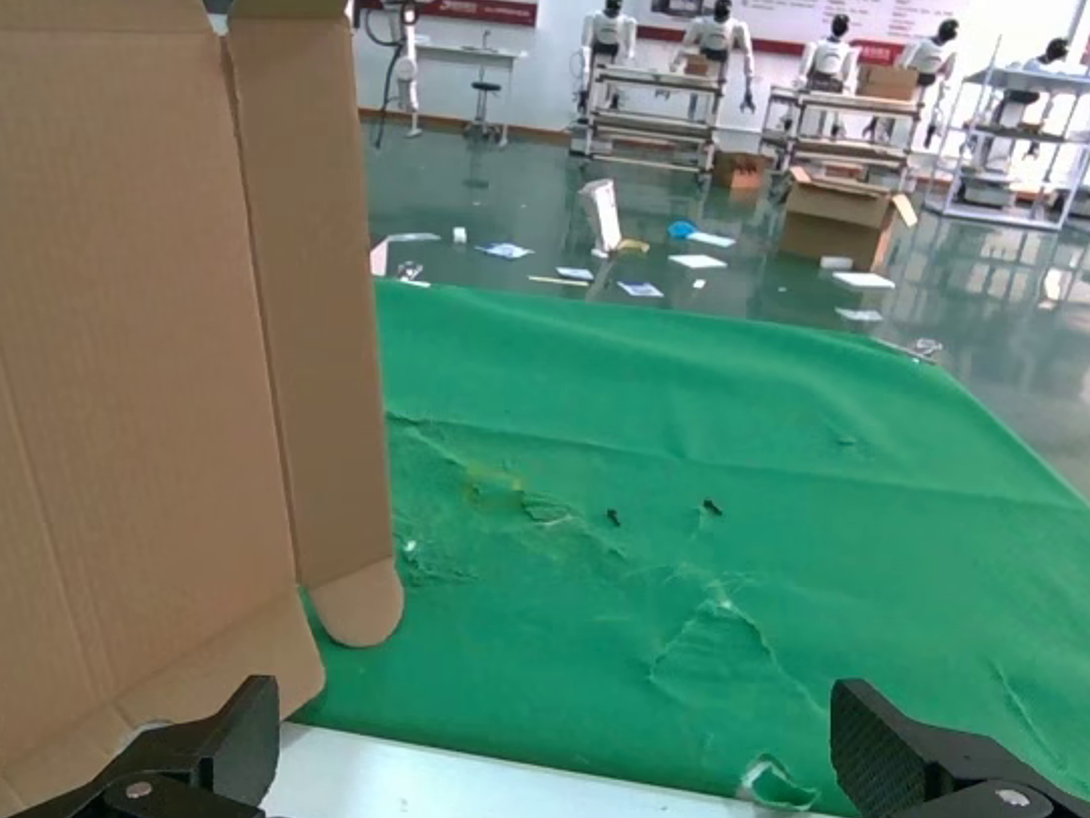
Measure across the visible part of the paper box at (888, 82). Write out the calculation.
Real span ≈ 39.5 cm
Edge pixels: (860, 80), (916, 85)
Span in pixels = sqrt((916 - 860)^2 + (85 - 80)^2) = 56 px
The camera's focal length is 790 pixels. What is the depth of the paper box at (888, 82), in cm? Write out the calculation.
Distance from the camera = focal length * real span / span in pixels = 790 * 39.5 / 56 = 557.2 cm
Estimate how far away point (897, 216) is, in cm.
455.0
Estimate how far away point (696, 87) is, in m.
6.20
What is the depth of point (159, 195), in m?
0.25
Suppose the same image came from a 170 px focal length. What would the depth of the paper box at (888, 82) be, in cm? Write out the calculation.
Distance from the camera = focal length * real span / span in pixels = 170 * 39.5 / 56 = 119.9 cm
